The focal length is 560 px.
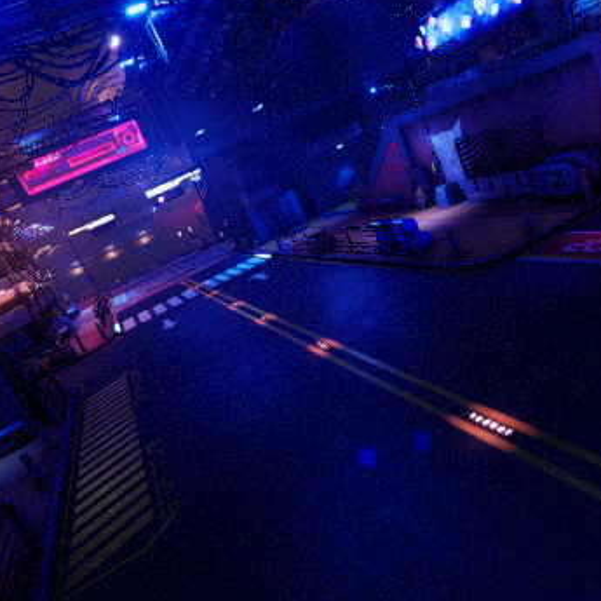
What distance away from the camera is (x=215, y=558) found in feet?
28.9

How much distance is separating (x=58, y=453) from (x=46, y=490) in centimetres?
247

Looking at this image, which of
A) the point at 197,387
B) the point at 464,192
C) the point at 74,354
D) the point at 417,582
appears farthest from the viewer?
the point at 74,354

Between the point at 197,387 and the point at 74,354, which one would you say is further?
the point at 74,354

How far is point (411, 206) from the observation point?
3054 cm

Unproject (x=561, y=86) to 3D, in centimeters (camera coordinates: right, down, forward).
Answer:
(877, -711, 1889)

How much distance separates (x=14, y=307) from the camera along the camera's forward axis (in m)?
35.3

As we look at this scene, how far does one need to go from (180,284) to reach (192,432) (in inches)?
1151

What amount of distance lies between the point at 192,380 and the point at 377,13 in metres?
36.0

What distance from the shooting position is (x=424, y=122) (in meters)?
25.5

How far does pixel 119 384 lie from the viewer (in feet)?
72.5

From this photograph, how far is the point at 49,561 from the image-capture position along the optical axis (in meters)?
10.7

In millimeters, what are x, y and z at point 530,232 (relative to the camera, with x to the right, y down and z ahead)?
(6974, -2008, 16812)

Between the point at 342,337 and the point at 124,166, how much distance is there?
1972 inches

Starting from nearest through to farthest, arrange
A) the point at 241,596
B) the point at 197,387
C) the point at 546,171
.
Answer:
1. the point at 241,596
2. the point at 197,387
3. the point at 546,171

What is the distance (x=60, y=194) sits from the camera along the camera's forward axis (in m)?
56.5

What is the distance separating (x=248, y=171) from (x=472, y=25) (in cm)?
1834

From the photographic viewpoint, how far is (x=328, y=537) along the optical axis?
8.10m

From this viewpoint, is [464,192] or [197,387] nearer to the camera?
[197,387]

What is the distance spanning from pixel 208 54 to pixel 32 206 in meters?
34.3

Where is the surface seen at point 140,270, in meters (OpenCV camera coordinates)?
(-20.10, -3.48, 71.39)

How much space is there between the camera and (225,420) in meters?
14.0

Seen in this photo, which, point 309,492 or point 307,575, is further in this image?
point 309,492
